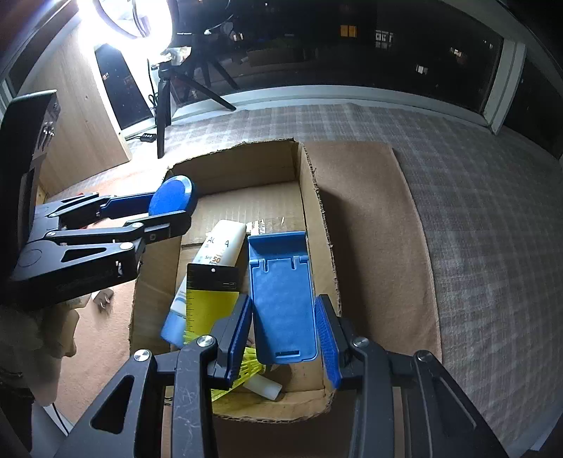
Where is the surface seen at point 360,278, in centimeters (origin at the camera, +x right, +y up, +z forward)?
(7.4, -3.4, 19.7)

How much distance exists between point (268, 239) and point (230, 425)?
17.6cm

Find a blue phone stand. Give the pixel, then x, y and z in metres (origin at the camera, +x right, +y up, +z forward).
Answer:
(282,292), at (-0.001, -0.026, 0.112)

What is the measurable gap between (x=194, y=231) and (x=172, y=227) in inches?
4.57

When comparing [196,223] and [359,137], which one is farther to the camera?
[359,137]

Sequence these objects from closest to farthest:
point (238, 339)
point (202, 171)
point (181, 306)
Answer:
1. point (238, 339)
2. point (181, 306)
3. point (202, 171)

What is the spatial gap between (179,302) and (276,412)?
11.9 centimetres

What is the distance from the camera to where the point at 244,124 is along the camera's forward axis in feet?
1.163

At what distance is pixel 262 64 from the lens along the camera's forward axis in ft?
1.210

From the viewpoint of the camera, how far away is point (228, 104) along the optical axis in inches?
14.84

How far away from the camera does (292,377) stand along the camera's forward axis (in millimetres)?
158

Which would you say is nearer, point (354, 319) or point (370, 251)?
point (354, 319)

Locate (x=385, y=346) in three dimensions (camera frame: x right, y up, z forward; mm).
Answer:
(92, -92, 164)

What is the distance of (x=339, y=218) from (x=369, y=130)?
0.201 m

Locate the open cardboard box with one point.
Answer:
(310, 197)

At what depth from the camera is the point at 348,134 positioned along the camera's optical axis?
12.17 inches

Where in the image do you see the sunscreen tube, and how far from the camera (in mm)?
(215, 261), 189 mm

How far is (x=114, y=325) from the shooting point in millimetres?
201

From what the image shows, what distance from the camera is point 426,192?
242mm

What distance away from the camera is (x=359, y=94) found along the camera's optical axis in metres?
0.377
